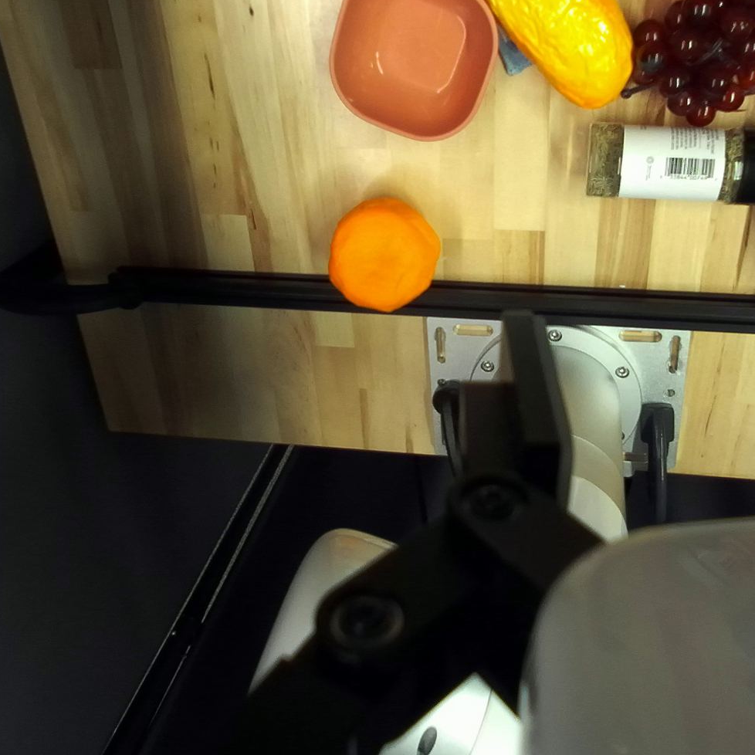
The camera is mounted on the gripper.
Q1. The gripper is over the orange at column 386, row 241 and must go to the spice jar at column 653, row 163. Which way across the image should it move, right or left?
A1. Right

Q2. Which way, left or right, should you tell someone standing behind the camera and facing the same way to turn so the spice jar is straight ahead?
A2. Right

